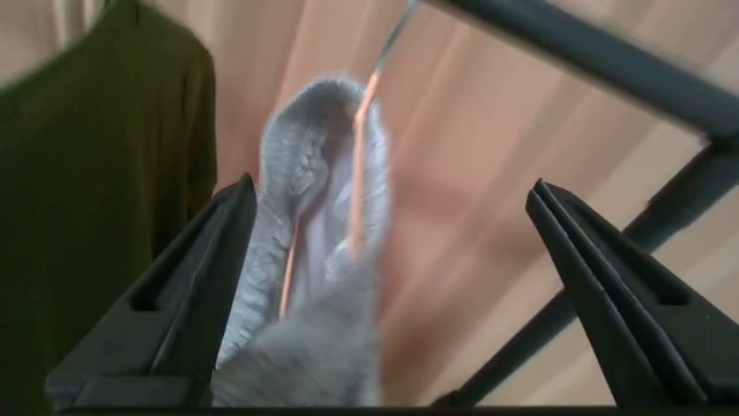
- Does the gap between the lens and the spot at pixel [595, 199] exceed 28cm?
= Yes.
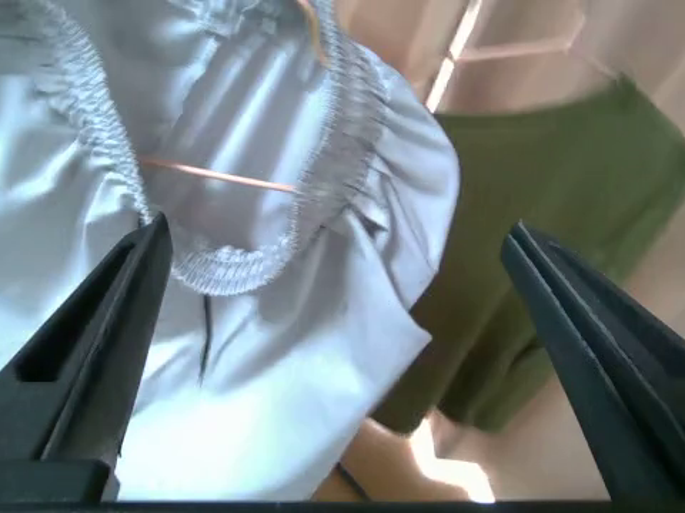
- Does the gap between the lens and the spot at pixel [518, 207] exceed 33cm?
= Yes.
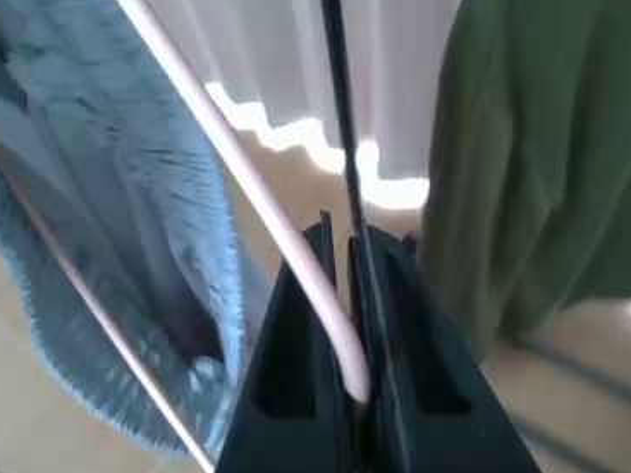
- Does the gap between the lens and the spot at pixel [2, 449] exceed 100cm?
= Yes.
